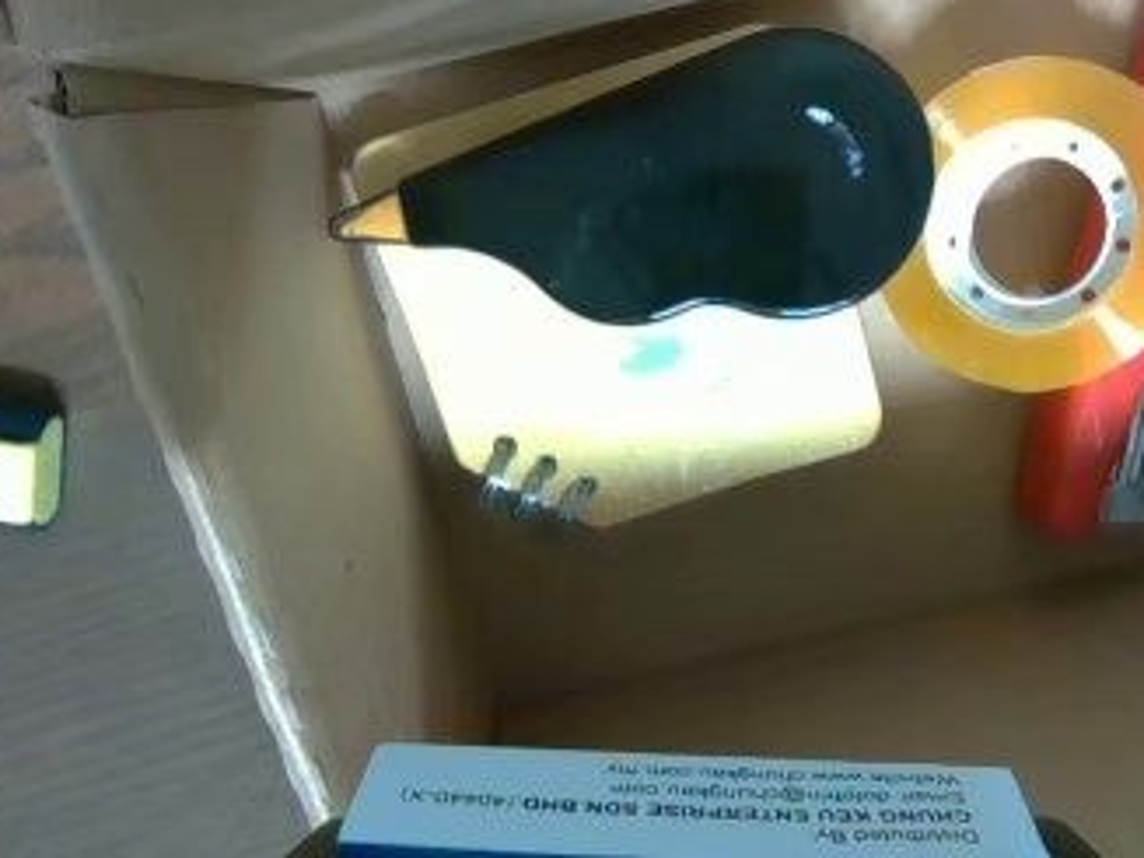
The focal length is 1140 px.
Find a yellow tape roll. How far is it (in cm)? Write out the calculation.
Location: (1037, 110)
Endpoints: (1015, 391), (1091, 63)
Apparent size = sqrt((1091 - 1015)^2 + (391 - 63)^2) = 337 px
Physical size ≈ 5.5 cm
Depth = focal length * physical size / apparent size = 1140 * 5.5 / 337 = 18.6 cm
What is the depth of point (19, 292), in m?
0.21
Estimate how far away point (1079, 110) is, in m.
0.19
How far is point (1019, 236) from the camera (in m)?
0.22
